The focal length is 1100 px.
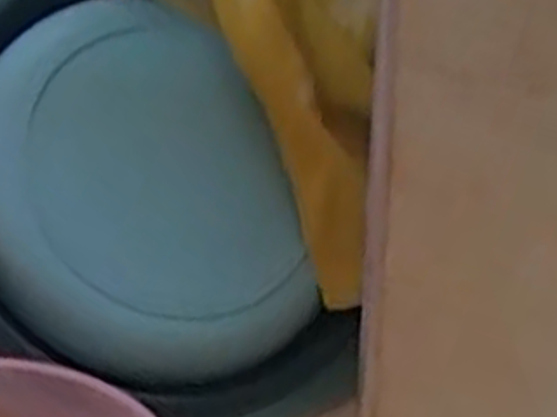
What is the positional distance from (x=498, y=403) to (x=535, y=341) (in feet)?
0.192

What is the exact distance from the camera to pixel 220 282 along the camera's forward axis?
0.726m

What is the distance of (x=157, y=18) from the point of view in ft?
2.396

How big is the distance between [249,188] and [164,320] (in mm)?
112

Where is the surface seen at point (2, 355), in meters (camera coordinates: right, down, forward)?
(-0.170, 0.090, 0.668)

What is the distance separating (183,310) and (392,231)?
0.154 metres

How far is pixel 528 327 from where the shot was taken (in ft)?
2.097

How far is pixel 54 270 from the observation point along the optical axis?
0.692m

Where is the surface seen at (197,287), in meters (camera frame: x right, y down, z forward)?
(-0.053, 0.052, 0.722)

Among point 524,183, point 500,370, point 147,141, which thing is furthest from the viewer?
point 147,141

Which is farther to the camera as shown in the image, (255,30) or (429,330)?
(255,30)

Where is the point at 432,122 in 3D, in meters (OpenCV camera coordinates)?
(0.080, -0.045, 0.577)

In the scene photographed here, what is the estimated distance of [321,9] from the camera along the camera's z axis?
749 mm

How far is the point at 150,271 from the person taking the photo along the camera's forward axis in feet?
2.364

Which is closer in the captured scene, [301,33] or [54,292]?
[54,292]

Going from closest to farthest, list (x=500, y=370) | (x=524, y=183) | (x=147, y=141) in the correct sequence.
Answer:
(x=524, y=183), (x=500, y=370), (x=147, y=141)

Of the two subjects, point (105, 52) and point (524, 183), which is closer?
point (524, 183)

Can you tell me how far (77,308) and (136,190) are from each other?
0.302 ft

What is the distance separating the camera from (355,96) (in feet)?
2.479

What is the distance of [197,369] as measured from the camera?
28.16 inches

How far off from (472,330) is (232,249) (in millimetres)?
174

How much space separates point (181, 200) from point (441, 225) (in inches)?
7.80

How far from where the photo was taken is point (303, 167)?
758mm
